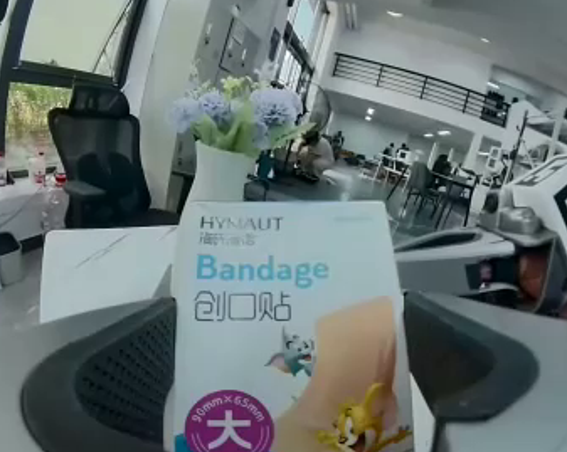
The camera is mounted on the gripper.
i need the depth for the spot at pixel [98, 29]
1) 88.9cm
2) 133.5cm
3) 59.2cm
2) 133.5cm
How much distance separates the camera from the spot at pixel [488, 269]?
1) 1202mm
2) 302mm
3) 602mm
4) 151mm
4) 151mm
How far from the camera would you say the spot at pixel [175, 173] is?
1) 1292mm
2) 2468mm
1) 1292mm
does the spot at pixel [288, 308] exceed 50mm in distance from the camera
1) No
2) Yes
2) Yes
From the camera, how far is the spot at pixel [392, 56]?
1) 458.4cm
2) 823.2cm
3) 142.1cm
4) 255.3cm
1) 458.4cm
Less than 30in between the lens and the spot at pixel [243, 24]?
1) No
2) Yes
1) No
